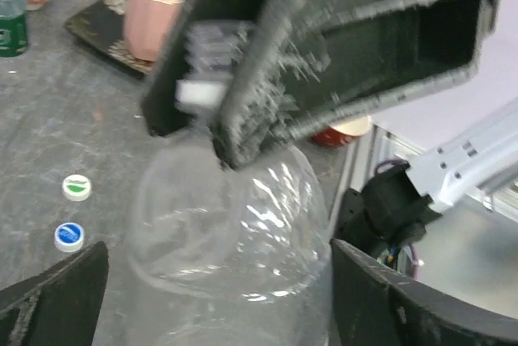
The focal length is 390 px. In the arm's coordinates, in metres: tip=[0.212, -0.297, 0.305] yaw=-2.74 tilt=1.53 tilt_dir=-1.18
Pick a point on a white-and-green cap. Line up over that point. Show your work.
White-and-green cap: pixel (76, 188)
Where the gripper would land: (217, 251)
Gap right in the image ~ -0.099 m
Gap up in the image ~ 0.218 m
Image right, in the arm's axes = (cos(yaw), sin(yaw)) = (cos(-2.74), sin(-2.74)) = (-0.920, -0.391)
Image up, in the arm's axes = (-sin(yaw), cos(yaw)) = (0.391, -0.920)
Move = gap right * image right + gap up * image up = -0.099 * (-0.920, -0.391) + 0.218 * (0.391, -0.920) = (0.176, -0.162) m
Target = tip + move = (0.212, -0.297) + (0.176, -0.162) = (0.388, -0.459) m
Distance to move = sqrt(0.176**2 + (-0.162)**2) = 0.239 m
Lined up before the move (within 0.02 m)? 0.239 >= 0.02, so no
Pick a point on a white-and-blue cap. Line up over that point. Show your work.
White-and-blue cap: pixel (69, 234)
Where the gripper would land: (217, 251)
Gap right in the image ~ -0.092 m
Gap up in the image ~ 0.154 m
Image right, in the arm's axes = (cos(yaw), sin(yaw)) = (cos(-2.74), sin(-2.74)) = (-0.920, -0.391)
Image up, in the arm's axes = (-sin(yaw), cos(yaw)) = (0.391, -0.920)
Move = gap right * image right + gap up * image up = -0.092 * (-0.920, -0.391) + 0.154 * (0.391, -0.920) = (0.145, -0.106) m
Target = tip + move = (0.212, -0.297) + (0.145, -0.106) = (0.357, -0.403) m
Distance to move = sqrt(0.145**2 + (-0.106)**2) = 0.180 m
Lined up before the move (within 0.02 m)? 0.180 >= 0.02, so no
